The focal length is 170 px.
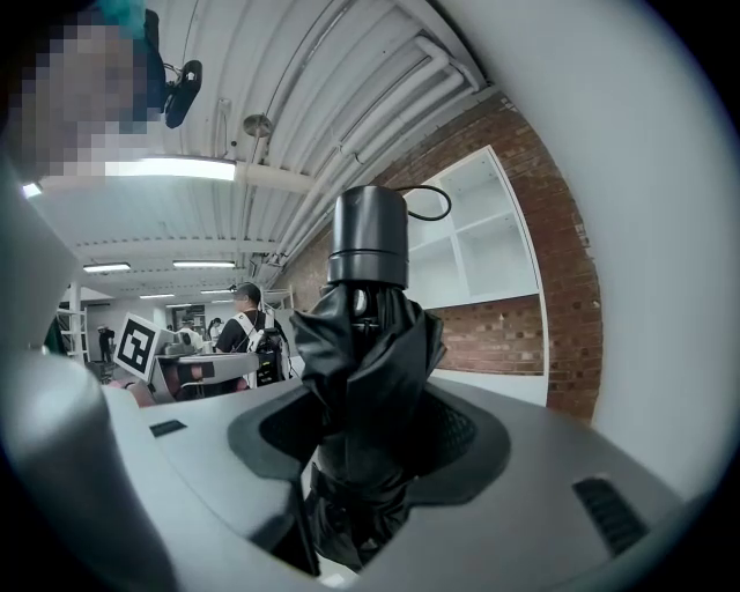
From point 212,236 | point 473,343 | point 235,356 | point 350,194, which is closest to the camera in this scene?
point 350,194

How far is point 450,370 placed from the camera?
98.4cm

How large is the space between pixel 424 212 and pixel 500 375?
1.079 metres

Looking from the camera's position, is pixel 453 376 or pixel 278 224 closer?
pixel 453 376

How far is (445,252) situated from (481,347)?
0.612m

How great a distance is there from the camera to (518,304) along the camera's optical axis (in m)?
0.759

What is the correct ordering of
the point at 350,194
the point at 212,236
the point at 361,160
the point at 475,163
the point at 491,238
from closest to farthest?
the point at 350,194 < the point at 475,163 < the point at 491,238 < the point at 361,160 < the point at 212,236

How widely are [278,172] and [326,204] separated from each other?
645 millimetres

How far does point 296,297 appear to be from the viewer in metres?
3.490

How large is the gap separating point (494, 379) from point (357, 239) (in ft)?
3.553

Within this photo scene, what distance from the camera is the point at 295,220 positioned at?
78.99 inches

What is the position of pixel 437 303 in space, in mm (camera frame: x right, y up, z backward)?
(328, -60, -816)

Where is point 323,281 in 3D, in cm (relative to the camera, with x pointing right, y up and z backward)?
(-67.5, 13.8, -244.2)

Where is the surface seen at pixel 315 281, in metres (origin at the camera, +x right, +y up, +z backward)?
(-0.870, 0.152, -2.670)

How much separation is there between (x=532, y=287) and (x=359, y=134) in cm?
139.2

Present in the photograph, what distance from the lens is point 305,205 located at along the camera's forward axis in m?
1.749

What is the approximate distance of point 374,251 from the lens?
0.088 meters

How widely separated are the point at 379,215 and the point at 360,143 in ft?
4.798

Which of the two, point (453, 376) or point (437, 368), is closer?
point (453, 376)

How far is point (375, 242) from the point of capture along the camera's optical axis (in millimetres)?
88

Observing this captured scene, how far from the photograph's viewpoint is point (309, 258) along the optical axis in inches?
111.58

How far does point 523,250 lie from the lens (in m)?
0.670

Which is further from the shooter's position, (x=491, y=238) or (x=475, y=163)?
(x=491, y=238)
